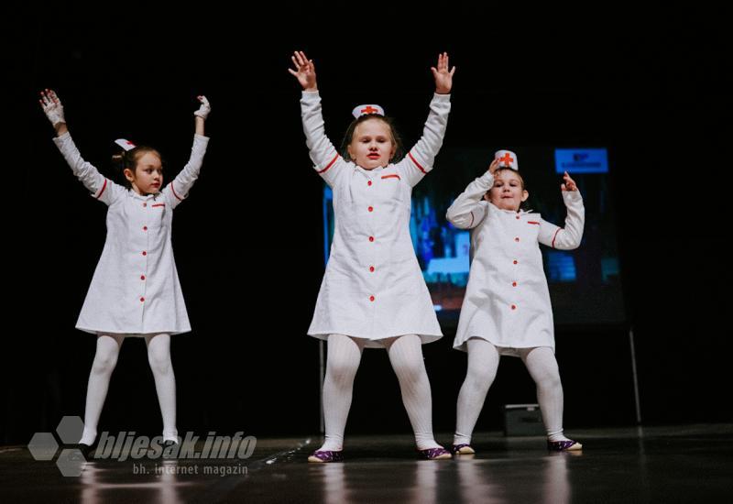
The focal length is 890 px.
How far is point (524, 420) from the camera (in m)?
4.656
